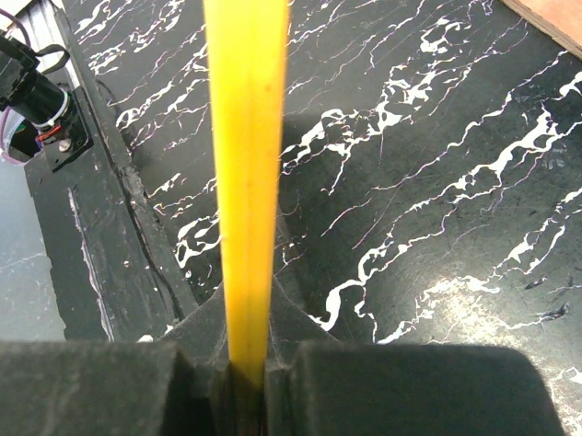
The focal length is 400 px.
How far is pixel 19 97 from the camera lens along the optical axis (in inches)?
18.73

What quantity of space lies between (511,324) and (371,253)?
10.6 cm

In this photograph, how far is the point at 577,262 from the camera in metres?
0.284

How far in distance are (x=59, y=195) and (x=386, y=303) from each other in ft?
1.365

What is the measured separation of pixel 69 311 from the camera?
409mm

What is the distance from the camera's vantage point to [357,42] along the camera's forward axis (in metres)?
0.415

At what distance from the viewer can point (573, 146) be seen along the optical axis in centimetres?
31.3

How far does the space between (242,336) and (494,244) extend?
0.279 meters

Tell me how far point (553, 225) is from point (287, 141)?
0.229 meters

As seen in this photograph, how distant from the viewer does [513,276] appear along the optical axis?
0.961 ft

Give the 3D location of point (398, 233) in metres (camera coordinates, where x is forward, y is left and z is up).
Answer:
(0.330, -0.085, -0.012)

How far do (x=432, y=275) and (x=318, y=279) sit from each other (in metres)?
0.088

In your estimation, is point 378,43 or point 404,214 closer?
point 404,214

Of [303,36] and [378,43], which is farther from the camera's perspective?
[303,36]

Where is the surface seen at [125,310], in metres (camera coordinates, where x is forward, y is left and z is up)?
(0.387, 0.167, -0.093)

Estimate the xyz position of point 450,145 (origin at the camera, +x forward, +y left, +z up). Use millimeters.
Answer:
(343, -131, 60)

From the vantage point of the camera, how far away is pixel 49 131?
0.520 meters

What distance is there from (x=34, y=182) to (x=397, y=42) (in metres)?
0.479

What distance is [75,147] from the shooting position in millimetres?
501

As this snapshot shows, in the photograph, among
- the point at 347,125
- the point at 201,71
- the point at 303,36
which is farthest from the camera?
the point at 201,71

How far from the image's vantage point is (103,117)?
0.510m

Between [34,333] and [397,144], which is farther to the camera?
[34,333]

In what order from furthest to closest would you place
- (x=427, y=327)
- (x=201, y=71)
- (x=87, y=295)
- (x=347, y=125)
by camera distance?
(x=201, y=71) → (x=87, y=295) → (x=347, y=125) → (x=427, y=327)
